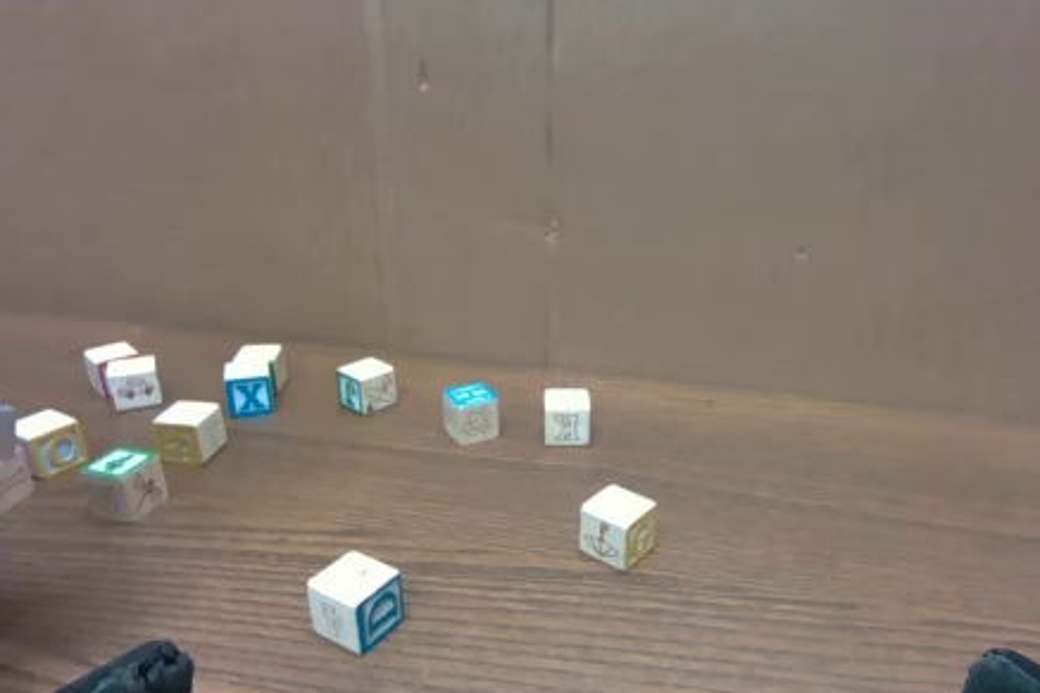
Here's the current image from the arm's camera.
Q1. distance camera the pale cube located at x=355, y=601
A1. 338 mm

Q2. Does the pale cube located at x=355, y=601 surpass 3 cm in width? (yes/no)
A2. yes

